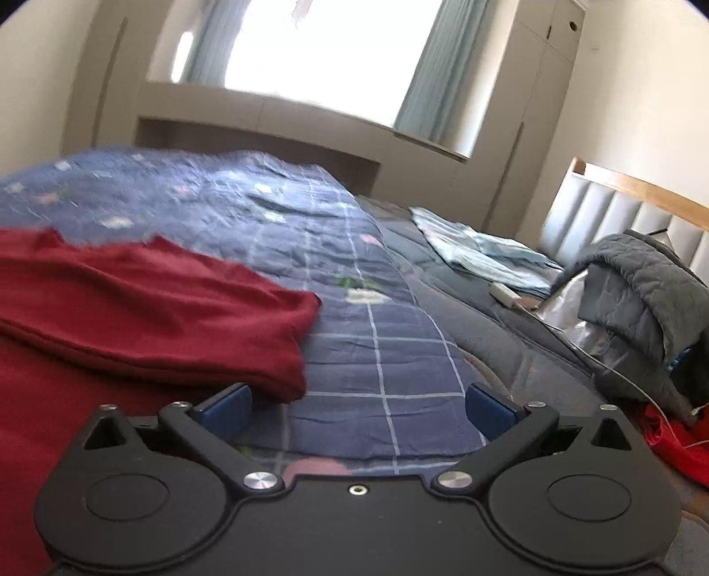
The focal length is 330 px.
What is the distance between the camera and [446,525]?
0.143 feet

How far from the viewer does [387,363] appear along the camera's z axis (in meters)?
0.260

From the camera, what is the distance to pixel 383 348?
0.901ft

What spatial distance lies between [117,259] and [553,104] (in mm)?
2349

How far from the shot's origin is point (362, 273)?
41.7 cm

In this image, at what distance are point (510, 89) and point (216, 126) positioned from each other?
1.726 meters

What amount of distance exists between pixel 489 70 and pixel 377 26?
2.766 ft

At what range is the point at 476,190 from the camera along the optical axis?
5.963 ft

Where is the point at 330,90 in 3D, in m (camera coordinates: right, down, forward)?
(-0.187, -1.427, 1.876)

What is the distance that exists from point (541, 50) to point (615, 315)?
2.034 metres

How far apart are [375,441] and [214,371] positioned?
0.102m

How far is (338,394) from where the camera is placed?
0.710 feet

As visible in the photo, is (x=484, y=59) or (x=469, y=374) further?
(x=484, y=59)

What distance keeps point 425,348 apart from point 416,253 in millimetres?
492

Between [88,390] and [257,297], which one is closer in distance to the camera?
[88,390]

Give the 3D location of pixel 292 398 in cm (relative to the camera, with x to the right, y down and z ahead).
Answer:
(-3.7, 5.3, 17.9)

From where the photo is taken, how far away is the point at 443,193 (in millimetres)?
1800

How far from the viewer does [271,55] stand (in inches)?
66.86

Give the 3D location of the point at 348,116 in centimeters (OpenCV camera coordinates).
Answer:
(-5.1, -97.0, 151.9)

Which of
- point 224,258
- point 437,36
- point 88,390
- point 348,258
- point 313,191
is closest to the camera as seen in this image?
point 88,390

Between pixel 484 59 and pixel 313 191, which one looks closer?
pixel 313 191

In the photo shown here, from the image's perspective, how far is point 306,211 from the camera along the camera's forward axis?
621mm

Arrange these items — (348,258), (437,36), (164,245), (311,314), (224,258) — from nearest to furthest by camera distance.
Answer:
(311,314) → (164,245) → (224,258) → (348,258) → (437,36)
